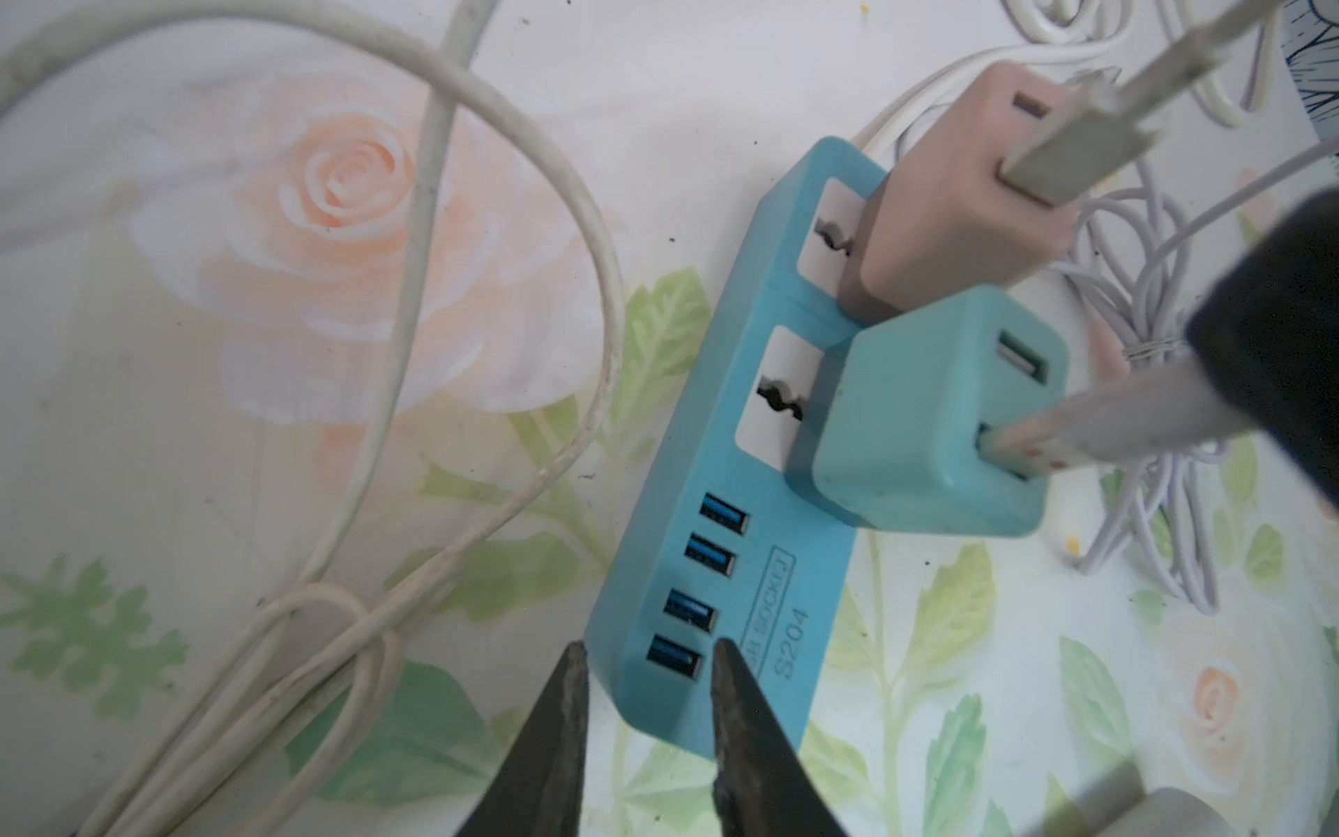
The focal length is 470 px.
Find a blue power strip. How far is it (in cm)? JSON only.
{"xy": [732, 559], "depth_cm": 11.2}
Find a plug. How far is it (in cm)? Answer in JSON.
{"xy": [950, 231], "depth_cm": 9.7}
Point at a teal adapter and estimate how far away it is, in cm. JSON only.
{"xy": [959, 367], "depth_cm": 8.4}
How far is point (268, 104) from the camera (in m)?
0.124
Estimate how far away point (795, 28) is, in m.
0.187
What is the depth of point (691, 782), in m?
0.129
